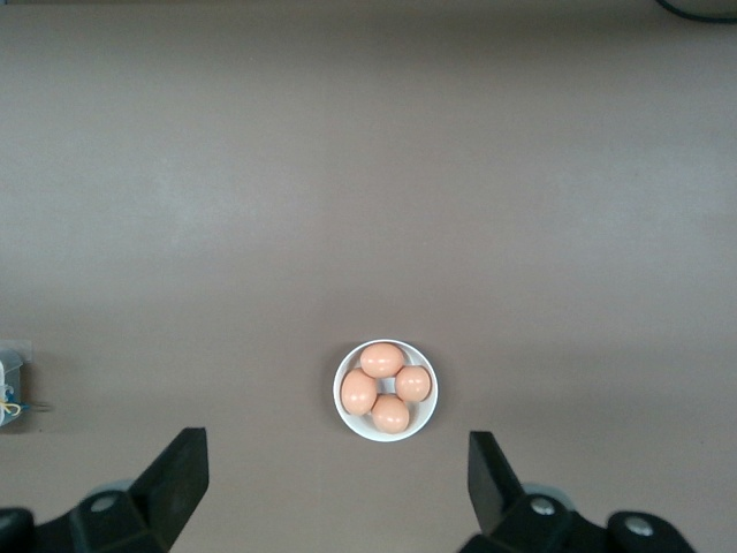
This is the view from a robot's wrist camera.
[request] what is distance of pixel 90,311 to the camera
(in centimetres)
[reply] Around 56.5 centimetres.
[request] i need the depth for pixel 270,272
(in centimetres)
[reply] The camera is 55.4 centimetres from pixel 270,272.
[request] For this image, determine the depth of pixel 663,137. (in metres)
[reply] Roughly 0.529 metres.
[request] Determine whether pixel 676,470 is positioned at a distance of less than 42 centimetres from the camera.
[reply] No.
